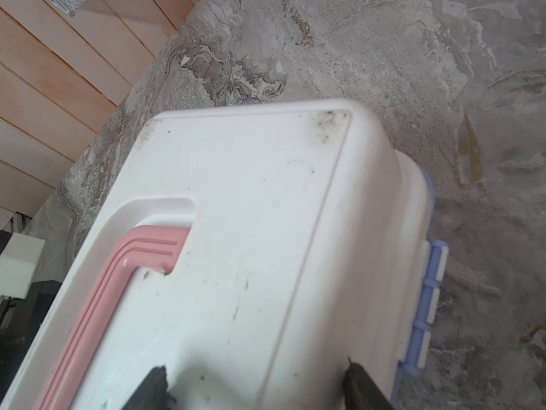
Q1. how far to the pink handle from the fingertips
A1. The gap is 6.8cm.

